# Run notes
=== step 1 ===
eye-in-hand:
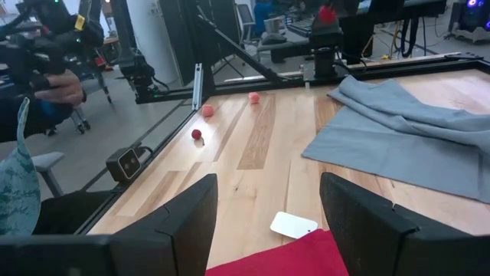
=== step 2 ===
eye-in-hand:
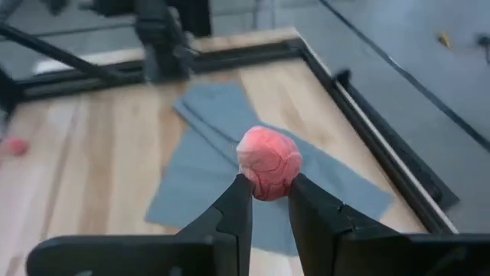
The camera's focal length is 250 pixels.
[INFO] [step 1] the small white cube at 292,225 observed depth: 29.2 cm
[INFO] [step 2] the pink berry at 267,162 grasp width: 2.6 cm
